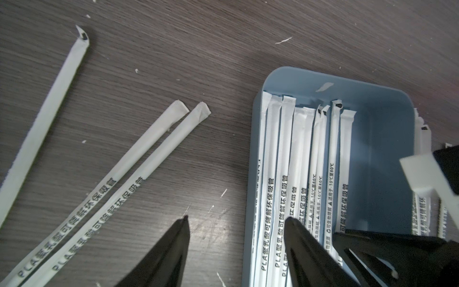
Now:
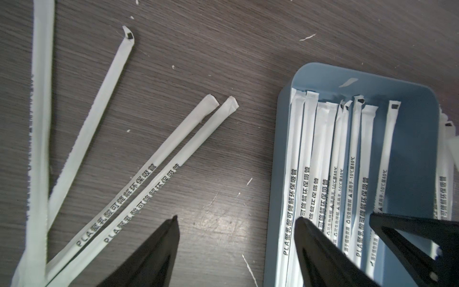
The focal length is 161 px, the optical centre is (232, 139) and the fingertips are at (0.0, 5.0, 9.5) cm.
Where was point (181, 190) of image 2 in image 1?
[147, 206]
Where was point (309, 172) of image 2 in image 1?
[287, 180]
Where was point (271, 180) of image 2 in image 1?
[247, 190]
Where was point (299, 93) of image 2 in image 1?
[276, 98]
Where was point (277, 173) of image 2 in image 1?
[253, 183]
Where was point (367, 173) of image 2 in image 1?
[346, 180]
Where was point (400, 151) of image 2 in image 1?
[379, 156]
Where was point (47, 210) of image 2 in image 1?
out of view
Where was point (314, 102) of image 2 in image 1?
[291, 107]
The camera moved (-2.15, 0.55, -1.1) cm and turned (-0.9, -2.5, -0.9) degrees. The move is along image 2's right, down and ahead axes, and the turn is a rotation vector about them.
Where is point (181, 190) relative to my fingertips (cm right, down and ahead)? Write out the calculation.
Same point in image 1: (147, 206)
Lens distortion: small
With the camera's turn undone = (147, 206) rotated by (0.9, 2.5, 0.9) degrees = (155, 200)
Disparity in x = 155 - 181 = -26 px
Pixels from centre = 155 - 232 = -77 px
Depth = (focal length * move right - pixels from centre * move ahead) / disparity = (161 * (-2.15) - (-77) * (-1.1)) / (-26) = (-346.15 - 84.7) / (-26) = -430.85 / (-26) = 16.6 cm
Right of the camera ~ -5.2 cm
Down from the camera ~ 5.0 cm
From the fingertips = (right, down, depth) - fingertips = (-5.2, 5.0, 16.6) - (0.0, 5.0, 9.5) = (-5.2, 0.0, 7.1) cm
Is that point where the fingertips would close? no
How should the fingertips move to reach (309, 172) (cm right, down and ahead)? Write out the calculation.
Same point in image 1: (287, 180)
Lens distortion: small
With the camera's turn undone = (287, 180) rotated by (0.9, 2.5, 0.9) degrees = (294, 179)
Disparity in x = 294 - 309 = -15 px
Pixels from centre = 294 - 232 = 62 px
Depth = (focal length * move right - pixels from centre * move ahead) / disparity = (161 * (-2.15) - 62 * (-1.1)) / (-15) = (-346.15 - (-68.2)) / (-15) = -277.95 / (-15) = 18.5 cm
Right of the camera ~ 8.9 cm
Down from the camera ~ 3.6 cm
From the fingertips = (right, down, depth) - fingertips = (8.9, 3.6, 18.5) - (0.0, 5.0, 9.5) = (8.9, -1.4, 9.0) cm
Is that point where the fingertips would close? no
